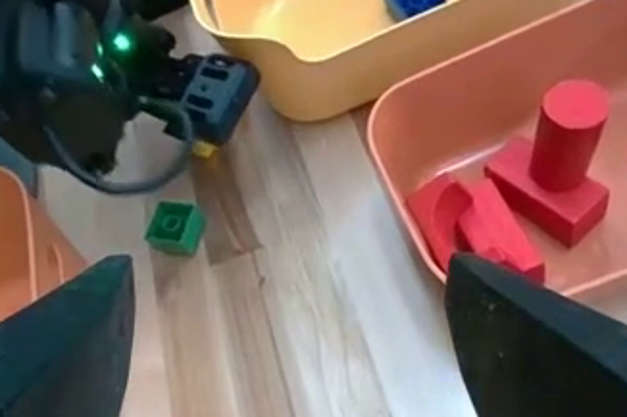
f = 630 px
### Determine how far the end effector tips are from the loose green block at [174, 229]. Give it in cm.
33.8 cm

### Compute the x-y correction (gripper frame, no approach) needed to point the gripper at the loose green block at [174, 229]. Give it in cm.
left 4.8 cm, down 13.4 cm

